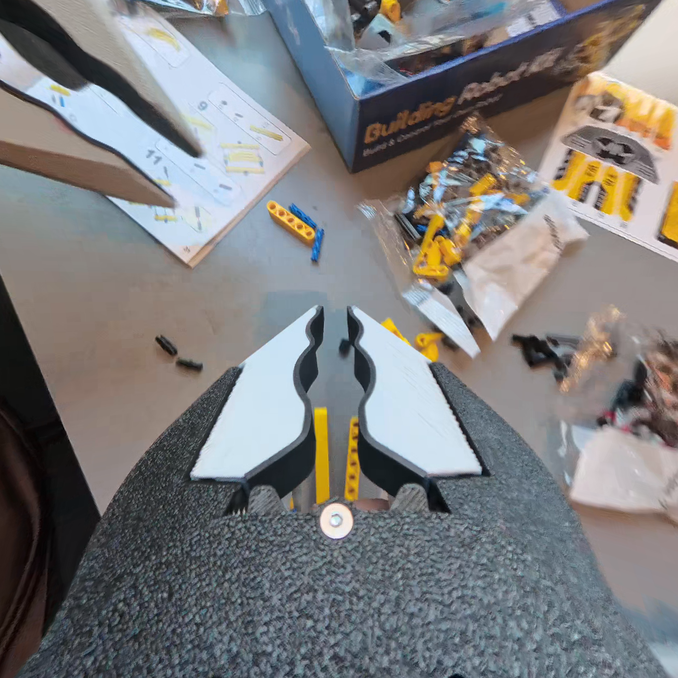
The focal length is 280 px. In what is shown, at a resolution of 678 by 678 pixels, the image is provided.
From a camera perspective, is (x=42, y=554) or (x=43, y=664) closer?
(x=43, y=664)

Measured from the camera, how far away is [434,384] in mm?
89

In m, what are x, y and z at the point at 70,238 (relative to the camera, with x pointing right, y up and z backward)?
(-0.186, 0.070, -0.197)

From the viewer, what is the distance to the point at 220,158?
0.685 feet

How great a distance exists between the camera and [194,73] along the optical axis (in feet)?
0.696

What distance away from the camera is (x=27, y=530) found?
0.240 m

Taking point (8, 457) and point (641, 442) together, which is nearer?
point (641, 442)

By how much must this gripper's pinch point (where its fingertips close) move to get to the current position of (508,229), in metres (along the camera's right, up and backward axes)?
(0.110, 0.057, -0.031)

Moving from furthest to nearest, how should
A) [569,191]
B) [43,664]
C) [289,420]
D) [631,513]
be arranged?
[569,191] → [631,513] → [289,420] → [43,664]

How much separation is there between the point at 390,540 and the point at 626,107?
36.1cm

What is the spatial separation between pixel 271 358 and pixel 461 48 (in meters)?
0.256

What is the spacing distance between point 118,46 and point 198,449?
0.461 feet

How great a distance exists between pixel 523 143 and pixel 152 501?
1.005 feet

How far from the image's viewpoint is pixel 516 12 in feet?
0.493

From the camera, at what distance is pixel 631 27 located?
193 millimetres

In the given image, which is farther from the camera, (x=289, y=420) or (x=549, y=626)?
(x=289, y=420)

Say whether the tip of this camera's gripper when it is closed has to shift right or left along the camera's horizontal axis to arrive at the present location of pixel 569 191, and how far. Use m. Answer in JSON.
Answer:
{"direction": "right", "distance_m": 0.176}

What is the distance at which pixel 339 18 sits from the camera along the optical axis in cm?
17.0

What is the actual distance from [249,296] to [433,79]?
0.168 meters

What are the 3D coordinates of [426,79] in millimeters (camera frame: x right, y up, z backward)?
(49, 145, -159)

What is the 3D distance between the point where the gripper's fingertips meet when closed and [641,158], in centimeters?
27.8

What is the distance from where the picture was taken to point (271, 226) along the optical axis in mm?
205

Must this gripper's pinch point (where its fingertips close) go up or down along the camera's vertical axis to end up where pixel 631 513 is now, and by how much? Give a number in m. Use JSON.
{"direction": "down", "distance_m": 0.128}

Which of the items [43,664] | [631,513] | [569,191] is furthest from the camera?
[569,191]

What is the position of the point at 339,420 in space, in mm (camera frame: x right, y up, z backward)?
(1, -54, -188)

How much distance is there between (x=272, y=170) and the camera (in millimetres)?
209

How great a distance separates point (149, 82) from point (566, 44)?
24.7cm
